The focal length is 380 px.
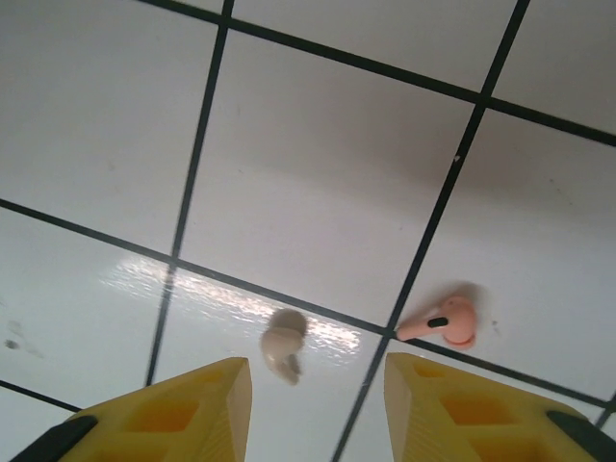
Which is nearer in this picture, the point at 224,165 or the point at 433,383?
the point at 433,383

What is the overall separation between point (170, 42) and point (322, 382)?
0.157 meters

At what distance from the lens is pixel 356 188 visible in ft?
0.495

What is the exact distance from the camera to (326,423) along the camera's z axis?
181mm

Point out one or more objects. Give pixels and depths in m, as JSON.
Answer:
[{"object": "pink bud", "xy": [445, 322], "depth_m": 0.146}, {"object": "beige bud", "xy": [284, 346], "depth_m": 0.171}]

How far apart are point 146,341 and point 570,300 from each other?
187mm

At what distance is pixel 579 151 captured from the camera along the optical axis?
0.450 feet

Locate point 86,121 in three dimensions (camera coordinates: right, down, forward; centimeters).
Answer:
(-9.3, -4.7, 15.8)

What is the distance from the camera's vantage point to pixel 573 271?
14.9 cm

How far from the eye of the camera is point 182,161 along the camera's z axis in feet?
0.514

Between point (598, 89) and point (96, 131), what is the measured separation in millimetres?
192

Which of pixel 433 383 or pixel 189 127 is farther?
pixel 189 127

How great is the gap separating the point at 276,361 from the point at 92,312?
0.092 metres

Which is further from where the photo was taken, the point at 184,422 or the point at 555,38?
the point at 555,38

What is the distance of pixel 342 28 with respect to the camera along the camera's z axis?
0.136m

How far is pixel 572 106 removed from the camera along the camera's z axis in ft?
0.438

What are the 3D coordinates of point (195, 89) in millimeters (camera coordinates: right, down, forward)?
(-44, -57, 148)

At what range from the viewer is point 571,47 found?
0.129m
